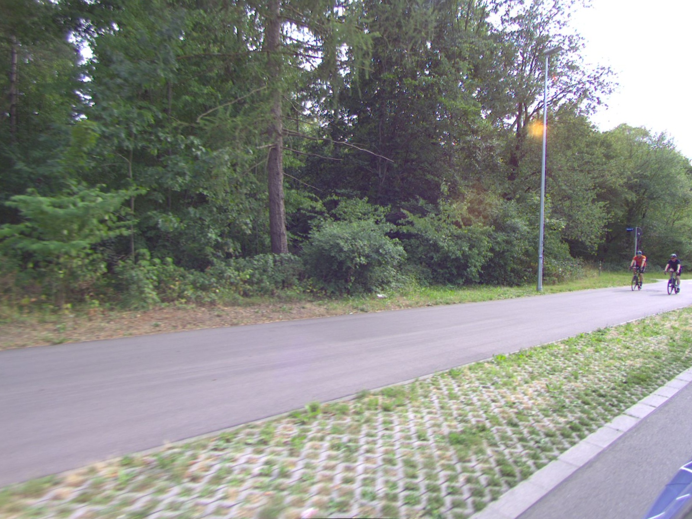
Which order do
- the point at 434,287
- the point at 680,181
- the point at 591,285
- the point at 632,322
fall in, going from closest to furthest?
1. the point at 632,322
2. the point at 434,287
3. the point at 591,285
4. the point at 680,181

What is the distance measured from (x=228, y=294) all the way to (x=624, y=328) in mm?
8197

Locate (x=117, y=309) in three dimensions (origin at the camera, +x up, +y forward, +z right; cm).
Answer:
(-87, 778, -412)

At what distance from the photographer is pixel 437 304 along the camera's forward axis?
1111 centimetres

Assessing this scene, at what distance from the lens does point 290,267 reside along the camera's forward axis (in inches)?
419

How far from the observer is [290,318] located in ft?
27.3

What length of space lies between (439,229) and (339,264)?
578 cm

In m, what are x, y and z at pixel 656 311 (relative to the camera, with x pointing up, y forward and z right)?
(-1.36, 11.69, 8.51)

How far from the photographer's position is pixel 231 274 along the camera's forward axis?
31.8 ft

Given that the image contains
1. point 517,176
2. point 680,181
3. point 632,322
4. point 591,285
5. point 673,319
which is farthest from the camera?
point 680,181

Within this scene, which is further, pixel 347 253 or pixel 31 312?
pixel 347 253

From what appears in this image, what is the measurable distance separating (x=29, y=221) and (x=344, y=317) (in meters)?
5.84

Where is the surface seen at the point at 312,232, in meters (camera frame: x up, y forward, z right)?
(0.69, 11.63, -0.89)

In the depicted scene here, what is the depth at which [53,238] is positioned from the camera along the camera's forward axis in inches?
284

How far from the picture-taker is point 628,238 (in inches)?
1484

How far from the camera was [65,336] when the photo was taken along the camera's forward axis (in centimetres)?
622

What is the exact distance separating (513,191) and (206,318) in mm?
22004

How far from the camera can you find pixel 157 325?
728 centimetres

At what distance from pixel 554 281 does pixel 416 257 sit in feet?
24.6

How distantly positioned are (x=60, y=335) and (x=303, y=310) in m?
4.26

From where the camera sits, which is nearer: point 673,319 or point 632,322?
point 632,322

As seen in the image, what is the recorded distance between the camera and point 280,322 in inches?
315

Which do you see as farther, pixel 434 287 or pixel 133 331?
pixel 434 287
